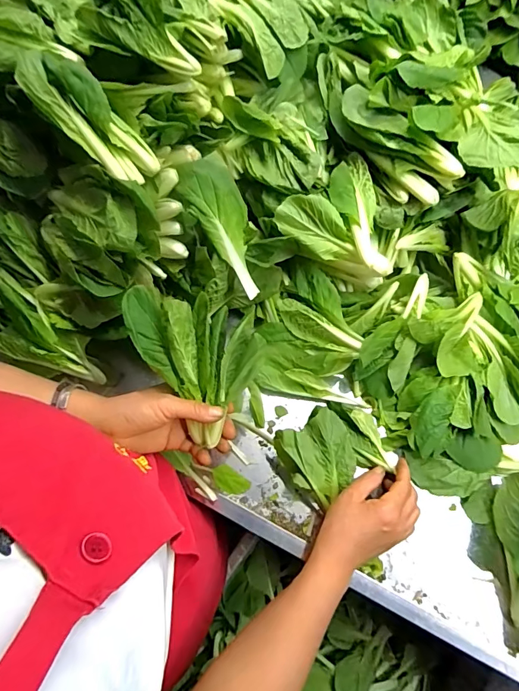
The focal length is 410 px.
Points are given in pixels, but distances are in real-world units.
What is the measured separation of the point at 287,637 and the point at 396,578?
0.153 metres

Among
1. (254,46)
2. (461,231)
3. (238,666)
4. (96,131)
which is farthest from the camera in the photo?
(461,231)

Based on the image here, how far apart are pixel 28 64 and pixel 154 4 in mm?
140

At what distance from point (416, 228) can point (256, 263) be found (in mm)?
196

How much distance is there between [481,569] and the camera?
46.3cm

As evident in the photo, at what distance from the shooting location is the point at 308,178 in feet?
1.524

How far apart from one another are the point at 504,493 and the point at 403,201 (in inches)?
13.82

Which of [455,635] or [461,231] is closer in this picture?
[455,635]

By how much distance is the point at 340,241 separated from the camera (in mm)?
458

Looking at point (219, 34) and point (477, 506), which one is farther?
point (477, 506)

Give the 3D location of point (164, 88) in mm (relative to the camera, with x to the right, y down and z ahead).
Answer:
(-106, -287, 455)

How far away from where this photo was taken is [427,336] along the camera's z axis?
18.40 inches

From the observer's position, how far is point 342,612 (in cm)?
62.8

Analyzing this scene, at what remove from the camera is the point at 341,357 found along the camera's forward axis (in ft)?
1.602

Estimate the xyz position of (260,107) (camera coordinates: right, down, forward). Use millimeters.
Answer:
(2, -280, 479)

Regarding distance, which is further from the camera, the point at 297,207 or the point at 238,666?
the point at 297,207

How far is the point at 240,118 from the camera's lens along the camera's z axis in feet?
1.576

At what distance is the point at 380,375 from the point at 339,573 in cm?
21.9

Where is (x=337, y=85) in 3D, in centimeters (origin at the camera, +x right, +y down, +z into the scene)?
(9.3, -30.9, 48.4)

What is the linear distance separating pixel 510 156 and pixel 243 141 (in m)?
0.288

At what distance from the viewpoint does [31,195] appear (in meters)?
0.507

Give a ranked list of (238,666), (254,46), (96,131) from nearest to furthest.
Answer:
(238,666) → (96,131) → (254,46)

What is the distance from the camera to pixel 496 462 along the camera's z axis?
46.8 cm
